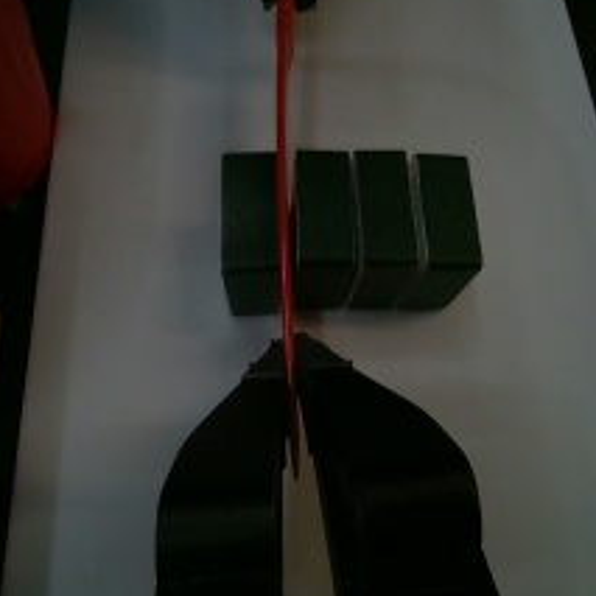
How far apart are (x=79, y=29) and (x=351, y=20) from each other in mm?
134

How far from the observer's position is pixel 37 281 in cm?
16.8

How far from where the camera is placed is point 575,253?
186 millimetres

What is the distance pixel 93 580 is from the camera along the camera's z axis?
0.139 meters

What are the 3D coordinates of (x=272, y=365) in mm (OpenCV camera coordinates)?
(-7, 14, 118)

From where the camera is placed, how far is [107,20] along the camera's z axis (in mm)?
209

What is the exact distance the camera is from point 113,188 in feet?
0.596

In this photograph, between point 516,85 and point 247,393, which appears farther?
point 516,85

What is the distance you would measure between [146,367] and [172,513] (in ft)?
0.319

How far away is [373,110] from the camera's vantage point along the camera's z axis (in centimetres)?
20.2

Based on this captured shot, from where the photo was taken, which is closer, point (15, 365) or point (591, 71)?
point (15, 365)

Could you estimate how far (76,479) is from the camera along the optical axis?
14.7cm

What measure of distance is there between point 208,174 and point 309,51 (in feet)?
0.233

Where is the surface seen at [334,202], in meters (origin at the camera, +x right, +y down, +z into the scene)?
(0.012, -0.025, 0.149)

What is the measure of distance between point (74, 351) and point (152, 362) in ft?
0.099

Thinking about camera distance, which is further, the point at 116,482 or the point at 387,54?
the point at 387,54

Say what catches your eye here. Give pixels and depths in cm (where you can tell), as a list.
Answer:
- white board (530,104): 20.8 cm
- sushi (376,230): 14.7 cm
- thin red knife (284,104)

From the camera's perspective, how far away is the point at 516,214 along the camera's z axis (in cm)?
19.0
